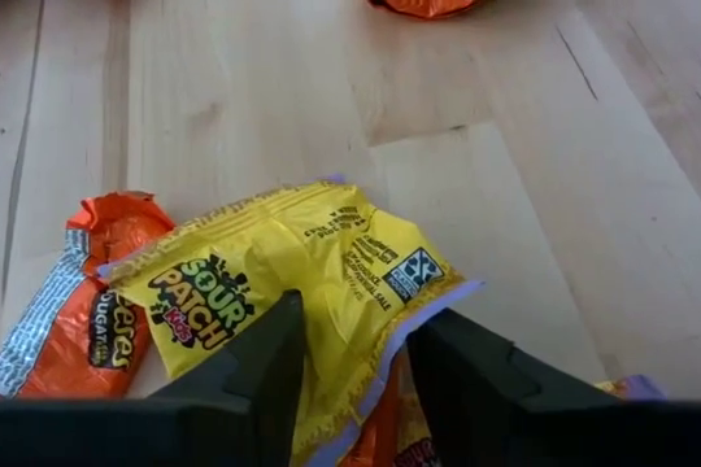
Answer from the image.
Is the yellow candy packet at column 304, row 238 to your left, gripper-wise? Yes
